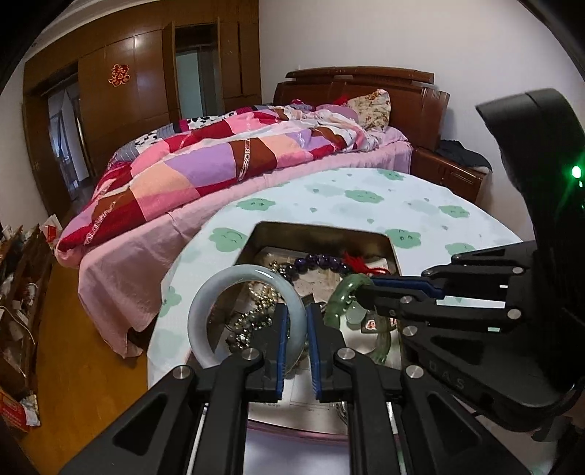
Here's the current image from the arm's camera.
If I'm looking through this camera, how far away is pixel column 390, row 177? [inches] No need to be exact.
17 inches
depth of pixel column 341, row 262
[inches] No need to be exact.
10 inches
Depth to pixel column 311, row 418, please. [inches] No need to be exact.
5 inches
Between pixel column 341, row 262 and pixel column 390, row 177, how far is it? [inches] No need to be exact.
12 inches
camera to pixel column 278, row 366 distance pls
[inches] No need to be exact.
3 inches
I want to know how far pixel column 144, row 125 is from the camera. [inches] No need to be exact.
82 inches
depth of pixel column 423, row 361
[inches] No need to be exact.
3 inches
